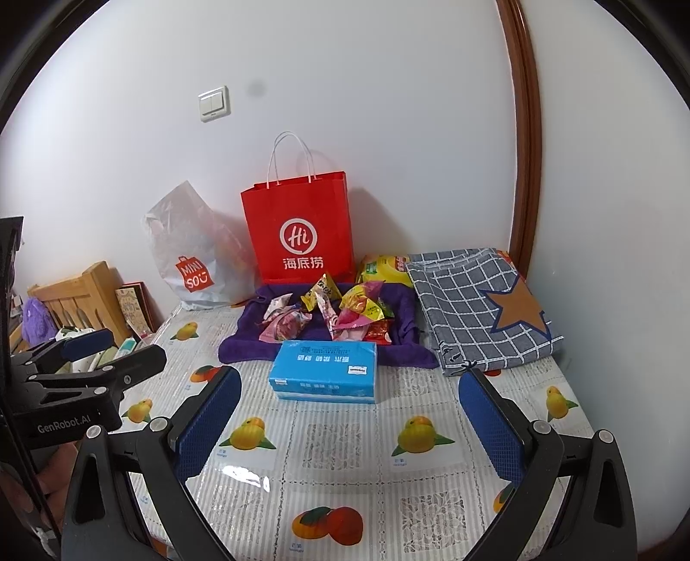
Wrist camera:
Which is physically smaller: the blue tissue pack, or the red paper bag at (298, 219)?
The blue tissue pack

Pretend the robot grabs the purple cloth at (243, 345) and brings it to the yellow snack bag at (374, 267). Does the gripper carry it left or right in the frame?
Right

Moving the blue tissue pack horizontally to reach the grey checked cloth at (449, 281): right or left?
Right

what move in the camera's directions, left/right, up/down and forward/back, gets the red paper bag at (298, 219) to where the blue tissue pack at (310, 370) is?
5.3 centimeters right, 26.9 centimeters down, 17.2 centimeters back

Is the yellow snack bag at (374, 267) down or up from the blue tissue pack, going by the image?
Up

